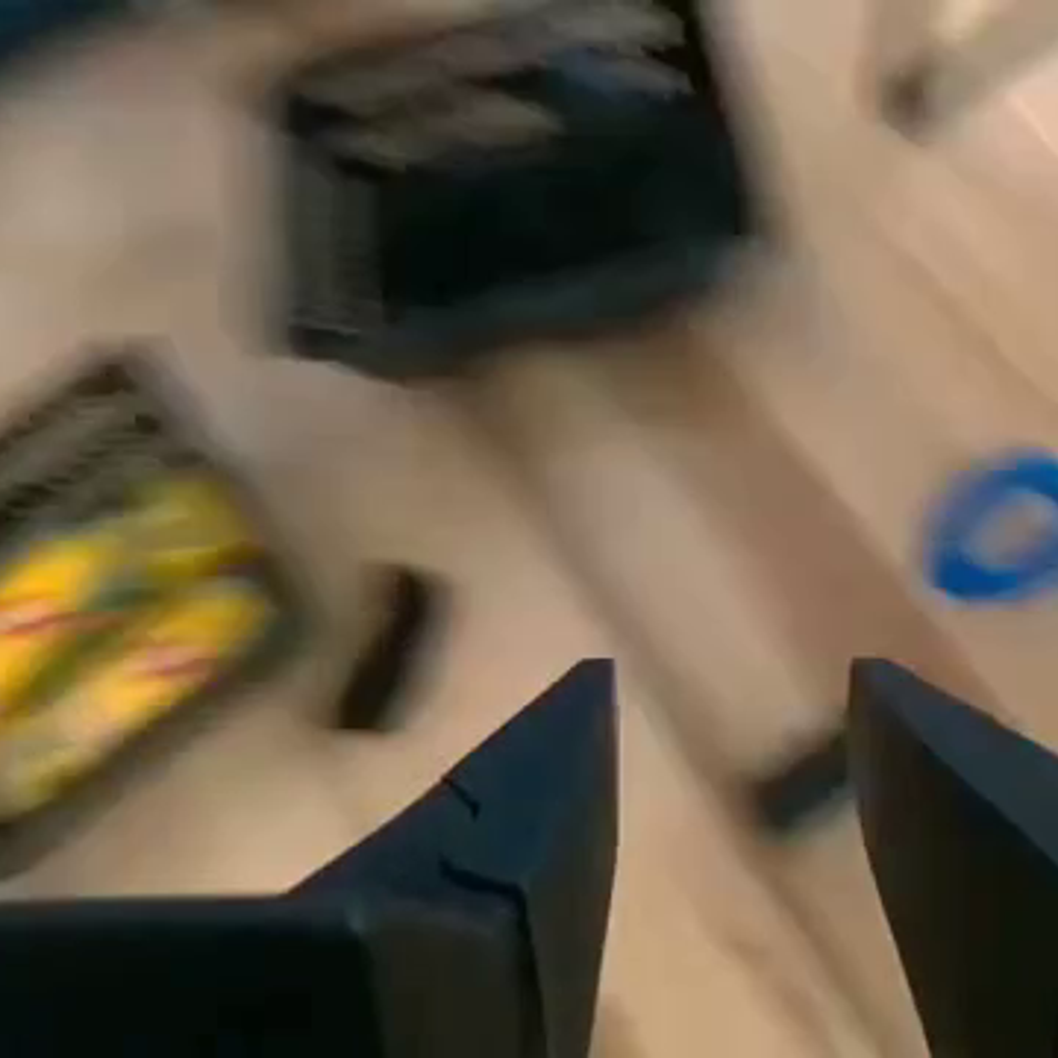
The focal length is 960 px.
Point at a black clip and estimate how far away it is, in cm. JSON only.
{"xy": [383, 639], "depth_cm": 30.4}
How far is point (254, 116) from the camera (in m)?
0.38
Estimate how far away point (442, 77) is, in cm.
32.2
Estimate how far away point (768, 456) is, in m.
0.31
